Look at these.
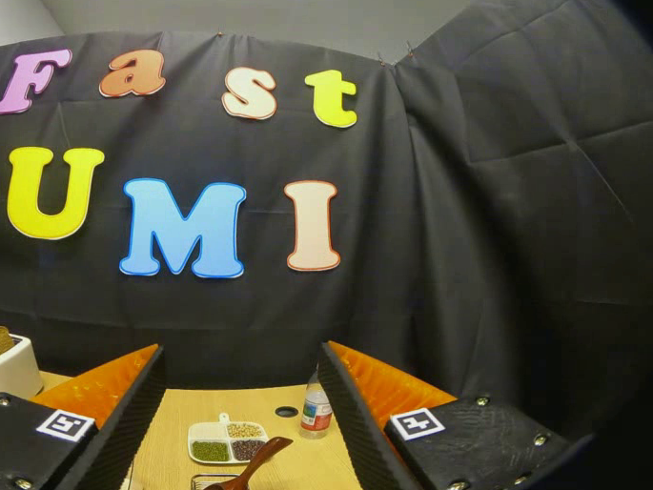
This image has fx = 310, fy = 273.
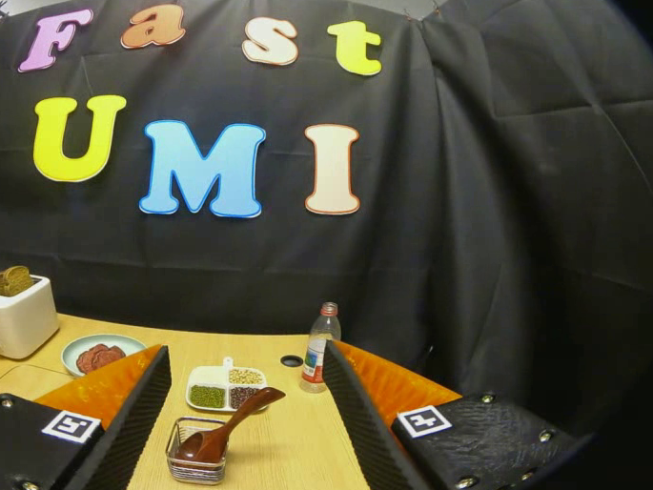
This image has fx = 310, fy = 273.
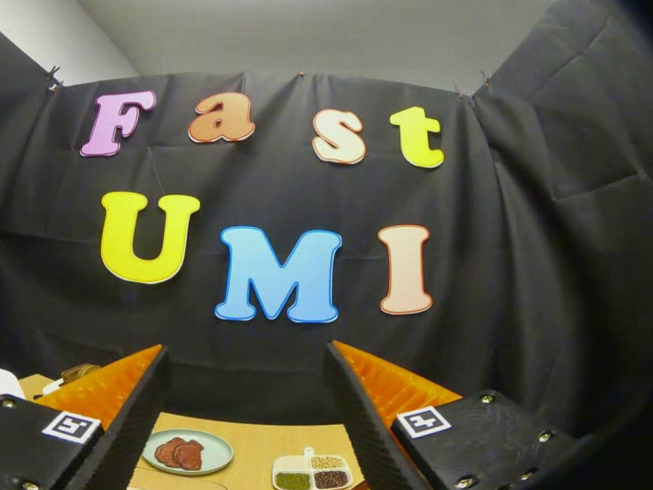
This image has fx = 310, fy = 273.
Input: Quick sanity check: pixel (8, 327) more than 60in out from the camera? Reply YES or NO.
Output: NO
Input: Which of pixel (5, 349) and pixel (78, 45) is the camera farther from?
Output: That's pixel (78, 45).
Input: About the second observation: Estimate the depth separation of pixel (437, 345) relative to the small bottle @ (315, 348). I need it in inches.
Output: Close to 9.5in.
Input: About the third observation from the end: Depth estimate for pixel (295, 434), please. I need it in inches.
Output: That's 20.9in.
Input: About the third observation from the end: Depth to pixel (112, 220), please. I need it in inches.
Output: Depth: 26.6in.
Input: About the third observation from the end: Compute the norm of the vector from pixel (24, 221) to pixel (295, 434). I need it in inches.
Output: Approximately 37.2in.
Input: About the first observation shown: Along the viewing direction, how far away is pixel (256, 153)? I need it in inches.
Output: Close to 33.9in.
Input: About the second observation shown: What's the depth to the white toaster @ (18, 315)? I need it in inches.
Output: 14.4in.
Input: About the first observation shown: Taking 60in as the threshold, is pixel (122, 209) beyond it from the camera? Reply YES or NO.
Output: NO
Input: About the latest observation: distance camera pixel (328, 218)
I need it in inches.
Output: Around 36.1in.
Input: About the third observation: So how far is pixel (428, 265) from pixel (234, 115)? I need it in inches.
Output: Around 33.9in.
